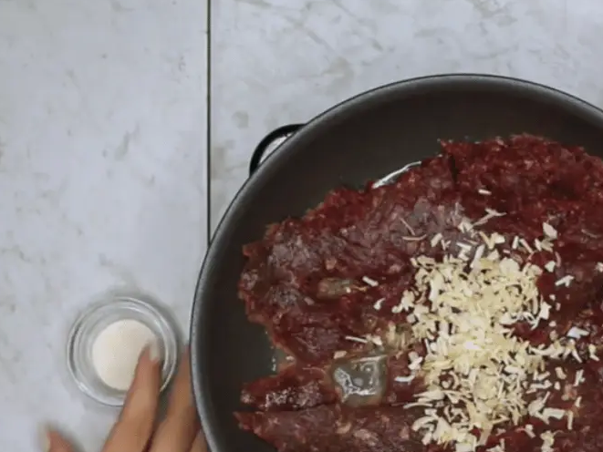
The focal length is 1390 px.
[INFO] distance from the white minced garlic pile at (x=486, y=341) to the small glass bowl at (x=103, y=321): 23 centimetres
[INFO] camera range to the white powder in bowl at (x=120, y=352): 80 centimetres
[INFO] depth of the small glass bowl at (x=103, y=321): 81 centimetres
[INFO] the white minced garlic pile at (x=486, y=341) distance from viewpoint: 76 centimetres
